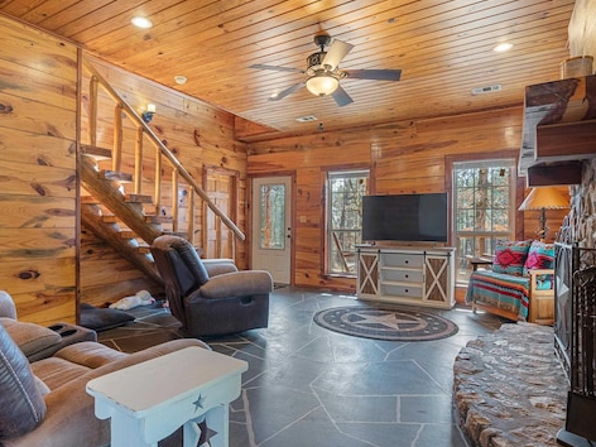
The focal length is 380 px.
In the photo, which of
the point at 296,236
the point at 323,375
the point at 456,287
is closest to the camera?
the point at 323,375

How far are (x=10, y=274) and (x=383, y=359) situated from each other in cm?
317

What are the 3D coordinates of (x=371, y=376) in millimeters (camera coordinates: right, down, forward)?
(552, 1154, 2887)

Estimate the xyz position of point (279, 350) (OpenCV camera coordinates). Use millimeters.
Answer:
(-170, 1147, 3441)

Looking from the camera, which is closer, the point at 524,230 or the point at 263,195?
the point at 524,230

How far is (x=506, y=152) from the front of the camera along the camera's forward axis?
5225 millimetres

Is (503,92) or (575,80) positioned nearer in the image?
(575,80)

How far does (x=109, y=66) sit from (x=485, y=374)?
5.15m

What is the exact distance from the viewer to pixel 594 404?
5.45 ft

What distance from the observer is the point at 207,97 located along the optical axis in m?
5.02

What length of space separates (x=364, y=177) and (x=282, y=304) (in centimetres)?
264

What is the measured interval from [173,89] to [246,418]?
4.01 meters

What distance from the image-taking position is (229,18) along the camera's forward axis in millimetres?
3031

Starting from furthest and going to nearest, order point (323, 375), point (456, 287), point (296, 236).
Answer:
point (296, 236), point (456, 287), point (323, 375)

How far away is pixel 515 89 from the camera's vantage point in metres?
4.61

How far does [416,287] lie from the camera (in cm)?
543

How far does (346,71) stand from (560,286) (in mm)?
2262

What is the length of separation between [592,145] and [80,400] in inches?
85.8

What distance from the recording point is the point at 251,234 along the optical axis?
23.9ft

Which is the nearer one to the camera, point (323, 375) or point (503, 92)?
point (323, 375)

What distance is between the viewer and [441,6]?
2.84m

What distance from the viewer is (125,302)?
4.87 meters

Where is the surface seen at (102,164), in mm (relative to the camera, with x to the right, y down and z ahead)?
(-2451, -738, 4652)
